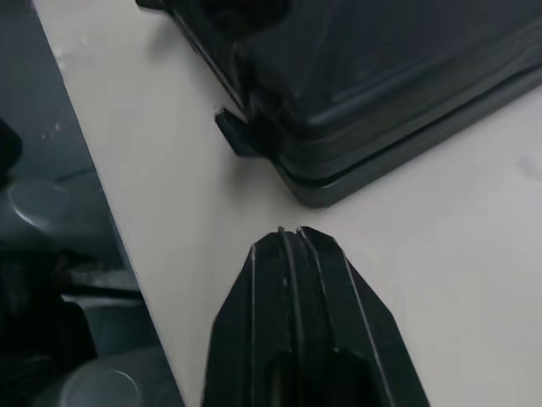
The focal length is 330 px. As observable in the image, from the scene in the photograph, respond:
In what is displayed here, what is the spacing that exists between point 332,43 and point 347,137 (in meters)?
0.037

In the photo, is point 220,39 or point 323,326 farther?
point 220,39

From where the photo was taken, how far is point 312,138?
0.383ft

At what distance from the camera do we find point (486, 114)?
0.556 ft

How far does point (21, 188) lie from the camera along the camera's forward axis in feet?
1.342

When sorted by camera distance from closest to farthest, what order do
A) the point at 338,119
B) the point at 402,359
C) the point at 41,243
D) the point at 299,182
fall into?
the point at 402,359 < the point at 338,119 < the point at 299,182 < the point at 41,243

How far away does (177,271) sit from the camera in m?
0.164

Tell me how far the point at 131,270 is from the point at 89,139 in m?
0.111

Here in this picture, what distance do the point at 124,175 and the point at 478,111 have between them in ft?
0.646

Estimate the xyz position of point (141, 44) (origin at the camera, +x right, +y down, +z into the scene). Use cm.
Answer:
(-10.6, -13.1, 27.2)

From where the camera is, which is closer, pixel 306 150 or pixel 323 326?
pixel 323 326

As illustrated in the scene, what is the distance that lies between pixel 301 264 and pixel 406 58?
0.295 feet

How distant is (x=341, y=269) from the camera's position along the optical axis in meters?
0.069

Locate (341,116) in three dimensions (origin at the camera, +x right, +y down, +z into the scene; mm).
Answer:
(24, -30, 114)

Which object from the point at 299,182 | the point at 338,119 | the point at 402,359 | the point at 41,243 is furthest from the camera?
the point at 41,243

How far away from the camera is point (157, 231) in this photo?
176mm

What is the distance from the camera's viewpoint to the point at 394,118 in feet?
0.413

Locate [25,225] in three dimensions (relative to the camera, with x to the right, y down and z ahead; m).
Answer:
(-0.292, 0.025, 0.393)

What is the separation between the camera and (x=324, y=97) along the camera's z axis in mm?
115

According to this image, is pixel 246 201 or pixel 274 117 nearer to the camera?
pixel 274 117

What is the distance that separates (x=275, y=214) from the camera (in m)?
0.165

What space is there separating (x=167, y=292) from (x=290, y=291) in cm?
11.3
